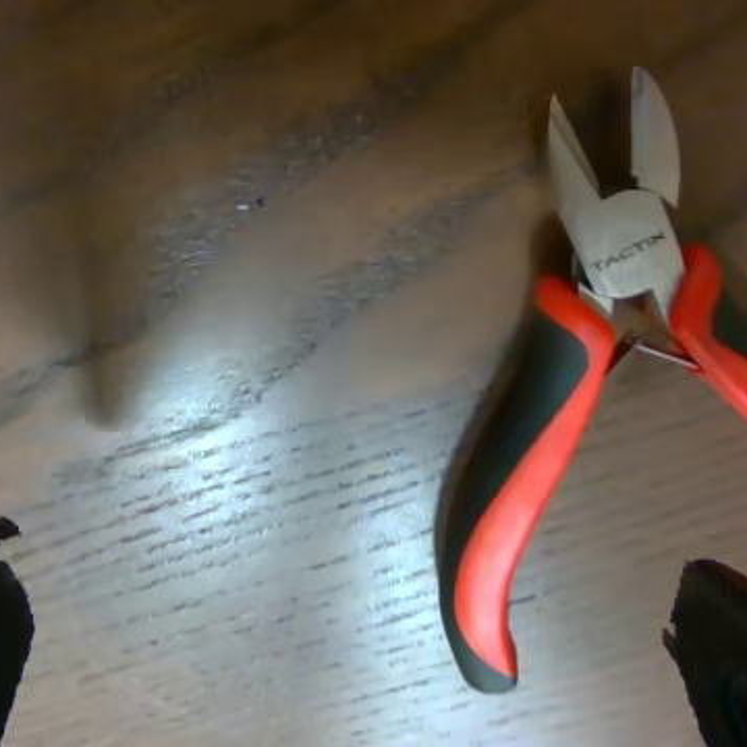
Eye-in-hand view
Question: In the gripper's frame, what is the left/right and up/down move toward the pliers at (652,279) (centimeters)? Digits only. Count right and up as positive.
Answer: [4.3, 4.4]

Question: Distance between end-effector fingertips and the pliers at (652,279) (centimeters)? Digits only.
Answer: 6.4

